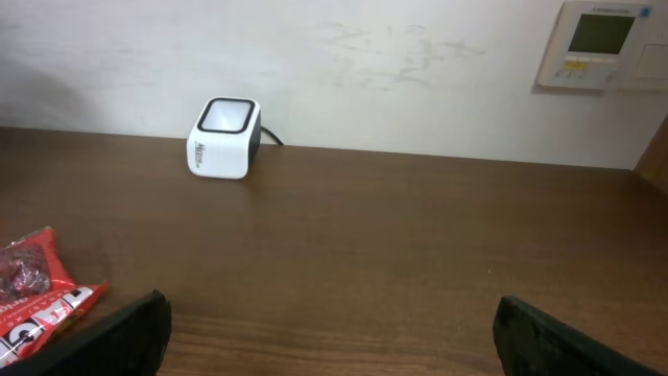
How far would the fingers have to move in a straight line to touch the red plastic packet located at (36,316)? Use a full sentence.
The straight-line distance between the gripper tips and the red plastic packet located at (36,316) is 268 millimetres.

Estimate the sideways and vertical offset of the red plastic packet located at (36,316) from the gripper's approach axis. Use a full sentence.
Aligning the claw with the red plastic packet located at (36,316) in the gripper's own frame takes 216 millimetres to the left and 117 millimetres down.

